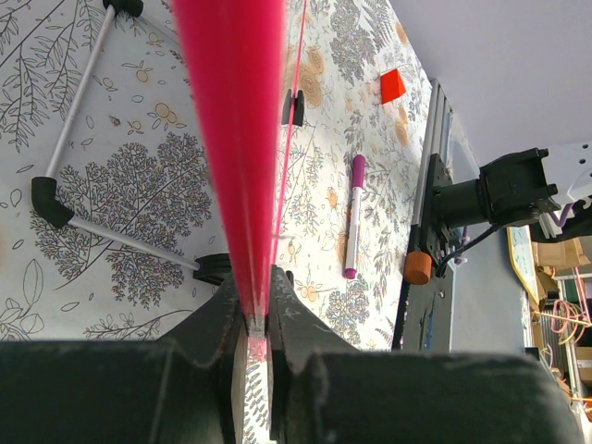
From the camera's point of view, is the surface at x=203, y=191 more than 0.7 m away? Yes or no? No
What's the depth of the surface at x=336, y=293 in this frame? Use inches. Around 14.3 in
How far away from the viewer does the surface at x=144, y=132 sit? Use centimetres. Around 23.6 cm
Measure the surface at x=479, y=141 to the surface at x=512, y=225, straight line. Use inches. Around 15.5 in
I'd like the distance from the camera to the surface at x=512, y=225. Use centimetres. Around 53.8 cm
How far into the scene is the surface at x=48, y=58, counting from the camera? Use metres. Around 0.198 m
